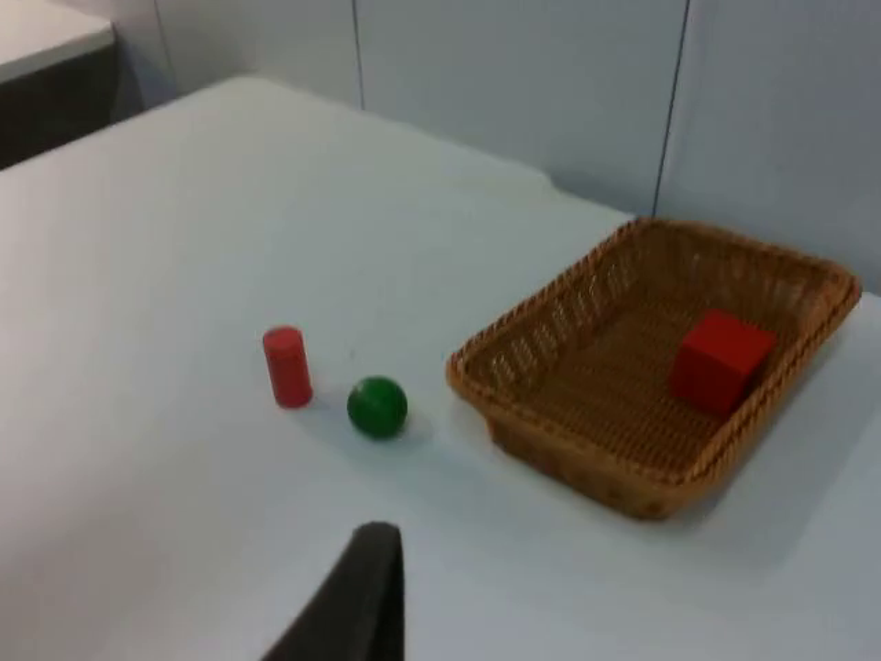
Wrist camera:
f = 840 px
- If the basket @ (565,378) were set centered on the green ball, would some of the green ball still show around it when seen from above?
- No.
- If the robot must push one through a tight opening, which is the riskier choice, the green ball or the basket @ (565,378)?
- The basket.
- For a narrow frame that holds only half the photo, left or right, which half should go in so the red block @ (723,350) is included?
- Right.
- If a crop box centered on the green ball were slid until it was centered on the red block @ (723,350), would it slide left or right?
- Right.
